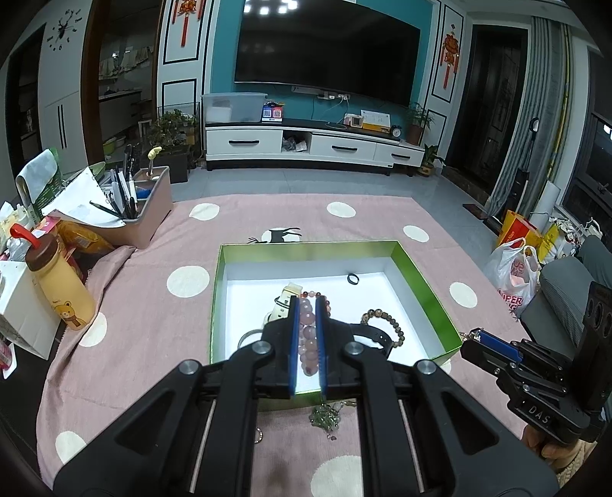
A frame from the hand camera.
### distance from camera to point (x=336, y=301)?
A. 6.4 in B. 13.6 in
B

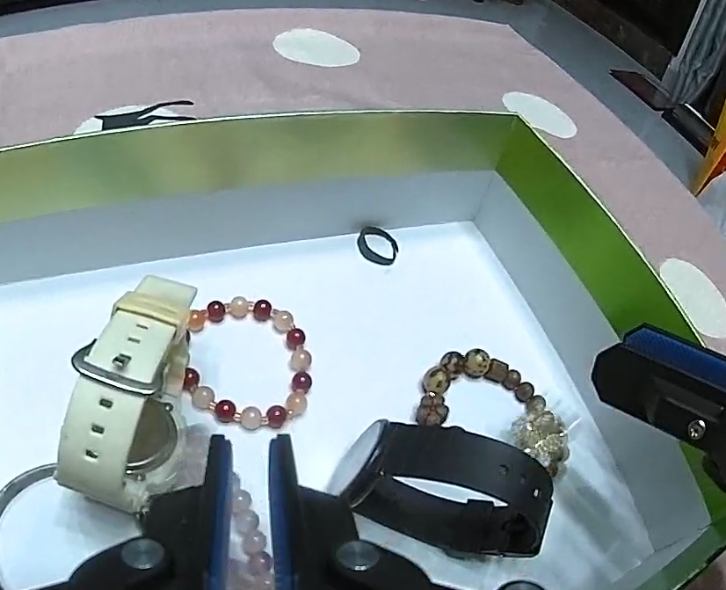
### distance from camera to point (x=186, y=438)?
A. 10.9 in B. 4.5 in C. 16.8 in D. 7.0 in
D

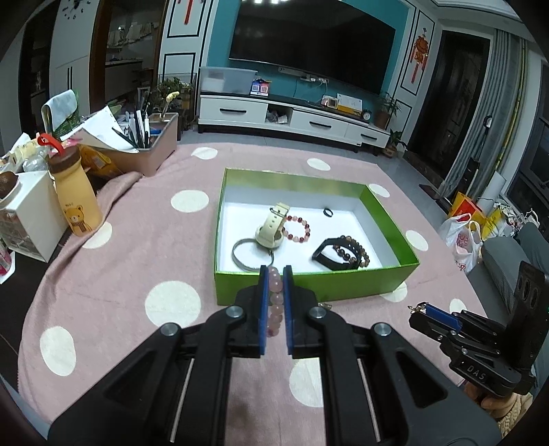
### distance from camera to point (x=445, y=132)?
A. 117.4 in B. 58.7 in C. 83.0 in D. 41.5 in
C

